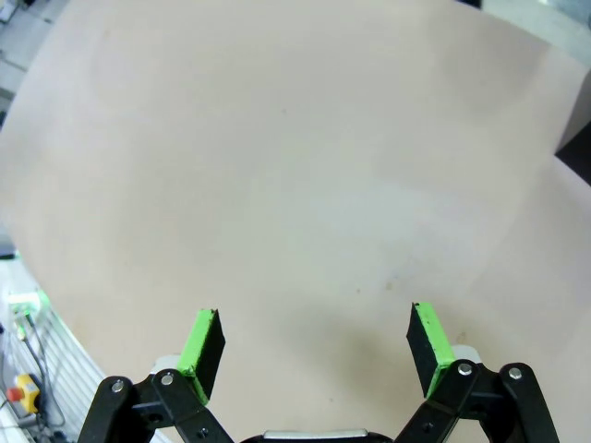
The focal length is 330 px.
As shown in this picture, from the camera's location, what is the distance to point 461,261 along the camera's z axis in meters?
0.258

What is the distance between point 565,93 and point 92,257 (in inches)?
23.19

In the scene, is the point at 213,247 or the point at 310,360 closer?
the point at 310,360

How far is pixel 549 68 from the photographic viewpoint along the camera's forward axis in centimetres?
24.0

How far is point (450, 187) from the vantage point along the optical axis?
0.878 ft

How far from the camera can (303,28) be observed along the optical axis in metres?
0.329

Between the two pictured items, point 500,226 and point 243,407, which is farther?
point 243,407

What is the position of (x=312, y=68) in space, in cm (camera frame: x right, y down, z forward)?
(1.7, -16.6, 32.0)

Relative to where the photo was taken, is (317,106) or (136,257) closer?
(317,106)

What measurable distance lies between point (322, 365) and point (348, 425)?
6.5cm

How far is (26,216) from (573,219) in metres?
0.782

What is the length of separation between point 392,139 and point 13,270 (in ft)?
2.713

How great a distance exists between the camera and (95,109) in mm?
431

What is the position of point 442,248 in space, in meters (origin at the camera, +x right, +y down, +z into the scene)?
(0.124, 0.016, 0.265)

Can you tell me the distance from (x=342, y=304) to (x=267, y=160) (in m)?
0.154

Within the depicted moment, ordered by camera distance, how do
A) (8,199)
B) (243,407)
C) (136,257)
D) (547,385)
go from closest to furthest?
(547,385) → (243,407) → (136,257) → (8,199)

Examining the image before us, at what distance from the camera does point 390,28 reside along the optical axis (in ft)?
0.977

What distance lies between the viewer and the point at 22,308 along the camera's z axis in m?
0.579

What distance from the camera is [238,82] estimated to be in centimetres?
34.7

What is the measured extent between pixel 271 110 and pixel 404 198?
16.1 centimetres

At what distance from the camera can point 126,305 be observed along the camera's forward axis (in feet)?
1.204

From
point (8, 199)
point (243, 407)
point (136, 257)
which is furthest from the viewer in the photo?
point (8, 199)

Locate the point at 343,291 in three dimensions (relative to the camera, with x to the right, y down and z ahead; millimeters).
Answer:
(42, 54, 288)
